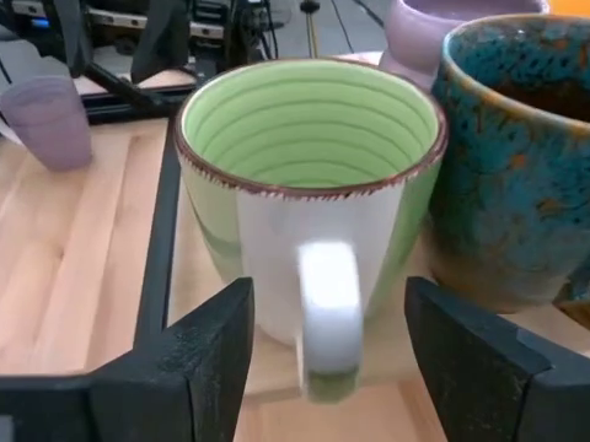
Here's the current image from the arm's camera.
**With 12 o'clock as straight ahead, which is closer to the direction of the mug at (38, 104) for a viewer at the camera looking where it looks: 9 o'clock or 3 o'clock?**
9 o'clock

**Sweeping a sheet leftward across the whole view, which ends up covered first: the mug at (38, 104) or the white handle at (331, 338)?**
the white handle

